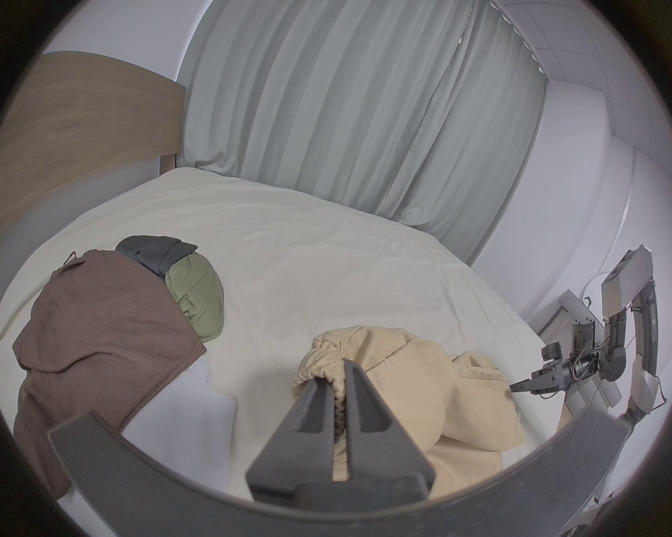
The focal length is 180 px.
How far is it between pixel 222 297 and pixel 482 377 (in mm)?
425

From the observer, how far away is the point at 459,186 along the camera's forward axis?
1261 mm

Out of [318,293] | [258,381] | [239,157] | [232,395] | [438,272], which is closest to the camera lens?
[232,395]

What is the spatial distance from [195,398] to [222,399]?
29 millimetres

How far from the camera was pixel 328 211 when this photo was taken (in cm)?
90.2

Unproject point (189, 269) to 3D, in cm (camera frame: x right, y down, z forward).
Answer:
(-22.4, 0.1, 23.1)

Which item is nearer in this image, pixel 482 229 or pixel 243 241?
pixel 243 241

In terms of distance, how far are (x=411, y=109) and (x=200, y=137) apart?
4.211 feet

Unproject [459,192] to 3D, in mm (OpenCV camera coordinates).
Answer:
(1059, -655, 1297)

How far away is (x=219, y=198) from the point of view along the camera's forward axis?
57.3 cm

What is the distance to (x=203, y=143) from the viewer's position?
0.73m

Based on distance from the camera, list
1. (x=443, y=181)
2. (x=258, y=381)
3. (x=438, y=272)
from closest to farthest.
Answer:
(x=258, y=381) → (x=438, y=272) → (x=443, y=181)

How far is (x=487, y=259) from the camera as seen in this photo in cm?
162.6

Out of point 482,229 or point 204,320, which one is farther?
point 482,229

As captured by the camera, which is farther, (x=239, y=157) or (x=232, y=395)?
(x=239, y=157)

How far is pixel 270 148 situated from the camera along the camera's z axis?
913 mm

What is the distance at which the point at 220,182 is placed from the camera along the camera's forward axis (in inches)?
28.86

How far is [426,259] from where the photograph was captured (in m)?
0.81

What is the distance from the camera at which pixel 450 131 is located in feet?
3.20

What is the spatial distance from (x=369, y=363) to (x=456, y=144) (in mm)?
1632

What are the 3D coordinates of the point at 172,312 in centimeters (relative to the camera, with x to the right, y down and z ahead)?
(-20.1, 5.3, 17.3)

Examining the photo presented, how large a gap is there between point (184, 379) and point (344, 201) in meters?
1.23

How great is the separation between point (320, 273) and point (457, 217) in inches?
64.43
